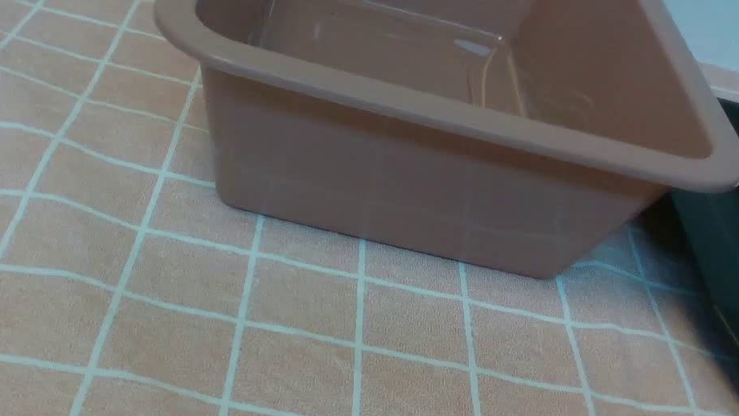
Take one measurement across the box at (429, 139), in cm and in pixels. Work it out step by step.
Physical size ~ 20.8 cm
Edge pixels: (211, 139), (737, 139)
Size in the image = 737 - 211 = 526 px
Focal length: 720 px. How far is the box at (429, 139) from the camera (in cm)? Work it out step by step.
Distance from the camera = focal length * physical size / size in the image = 720 * 20.8 / 526 = 28.5 cm
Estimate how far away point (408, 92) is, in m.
0.255
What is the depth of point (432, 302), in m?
0.315
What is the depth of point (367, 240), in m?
0.330
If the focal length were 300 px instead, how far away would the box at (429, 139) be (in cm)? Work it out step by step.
Distance from the camera = focal length * physical size / size in the image = 300 * 20.8 / 526 = 11.9 cm
